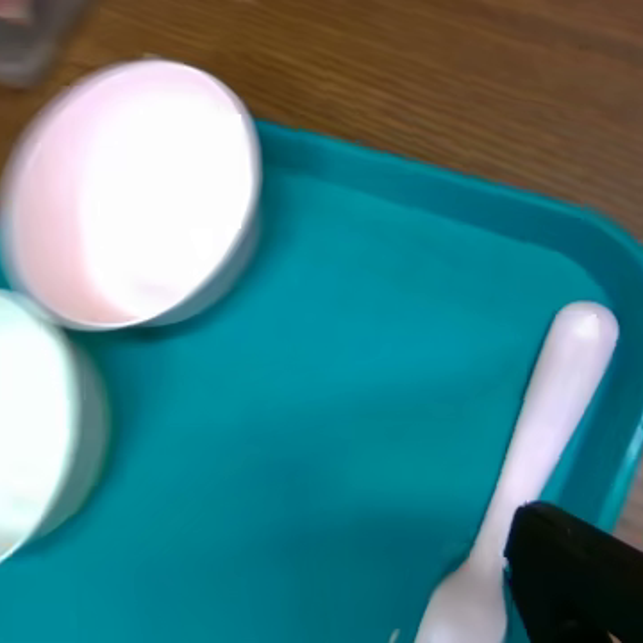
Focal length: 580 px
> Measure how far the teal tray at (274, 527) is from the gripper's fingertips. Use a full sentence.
The straight-line distance between the gripper tips and the teal tray at (274, 527) is 15 cm.
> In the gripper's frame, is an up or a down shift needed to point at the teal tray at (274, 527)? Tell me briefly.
The gripper should go down.
